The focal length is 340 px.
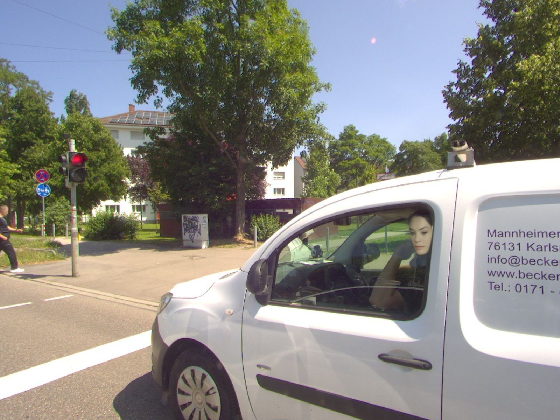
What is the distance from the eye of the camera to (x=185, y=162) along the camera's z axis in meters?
15.8

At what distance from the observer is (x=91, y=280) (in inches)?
319

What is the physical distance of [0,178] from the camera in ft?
60.5

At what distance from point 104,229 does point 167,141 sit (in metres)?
6.75

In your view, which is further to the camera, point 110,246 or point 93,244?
point 93,244

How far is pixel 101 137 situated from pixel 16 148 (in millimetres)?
10488

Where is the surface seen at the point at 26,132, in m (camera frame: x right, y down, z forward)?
(-24.20, -7.06, 32.91)

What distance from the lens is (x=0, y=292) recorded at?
23.4 feet

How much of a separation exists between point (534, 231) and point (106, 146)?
111 feet

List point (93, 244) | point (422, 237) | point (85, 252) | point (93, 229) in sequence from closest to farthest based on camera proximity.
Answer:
point (422, 237), point (85, 252), point (93, 244), point (93, 229)

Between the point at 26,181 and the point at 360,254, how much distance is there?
35404 mm

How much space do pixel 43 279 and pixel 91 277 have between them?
3.95ft

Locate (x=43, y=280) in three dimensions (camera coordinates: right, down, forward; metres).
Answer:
(-5.77, 1.65, 8.37)

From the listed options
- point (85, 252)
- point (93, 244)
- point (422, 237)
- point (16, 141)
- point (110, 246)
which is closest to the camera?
point (422, 237)

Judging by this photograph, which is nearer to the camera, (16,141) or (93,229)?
(93,229)

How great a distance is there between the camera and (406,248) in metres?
1.83

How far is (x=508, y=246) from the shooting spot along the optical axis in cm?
145

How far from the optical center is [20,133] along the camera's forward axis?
3328cm

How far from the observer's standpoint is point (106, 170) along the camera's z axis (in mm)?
29161

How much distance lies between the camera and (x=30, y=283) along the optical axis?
8041 millimetres

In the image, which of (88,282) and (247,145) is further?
(247,145)

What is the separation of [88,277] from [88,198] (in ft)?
82.2

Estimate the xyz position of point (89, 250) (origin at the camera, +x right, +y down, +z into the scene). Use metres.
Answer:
(-7.61, 1.57, 13.66)
